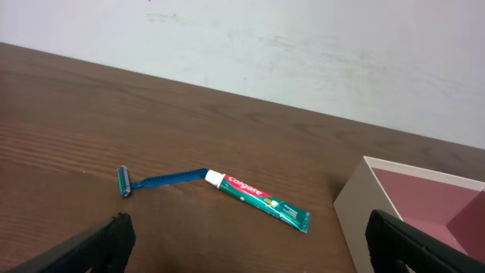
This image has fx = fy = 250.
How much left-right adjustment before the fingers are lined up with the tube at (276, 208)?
4.1 cm right

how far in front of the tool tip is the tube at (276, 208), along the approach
About 17.1 cm

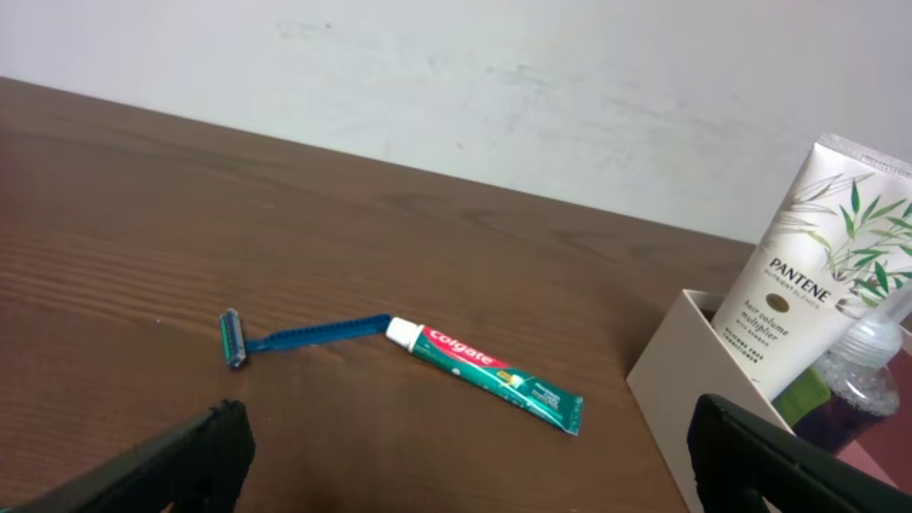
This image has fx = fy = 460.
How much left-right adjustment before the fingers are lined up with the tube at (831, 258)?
18.9 cm right

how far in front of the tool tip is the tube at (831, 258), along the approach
About 13.9 cm

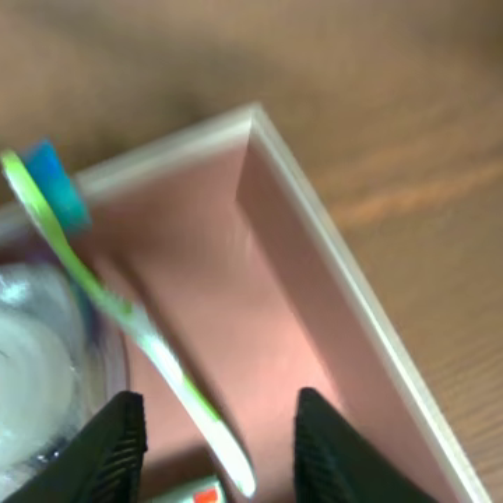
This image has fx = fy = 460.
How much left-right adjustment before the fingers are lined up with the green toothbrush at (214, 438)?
0.4 cm right

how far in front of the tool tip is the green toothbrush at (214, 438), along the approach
About 9.4 cm

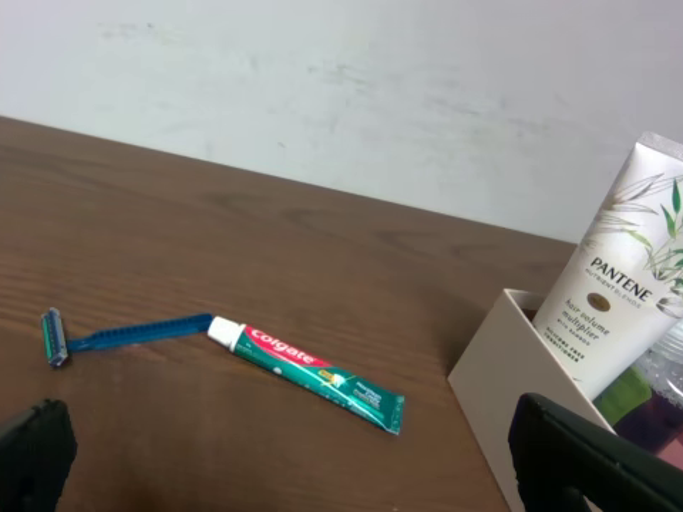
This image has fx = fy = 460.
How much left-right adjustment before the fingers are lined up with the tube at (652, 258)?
18.9 cm right

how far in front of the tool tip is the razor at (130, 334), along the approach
About 19.5 cm

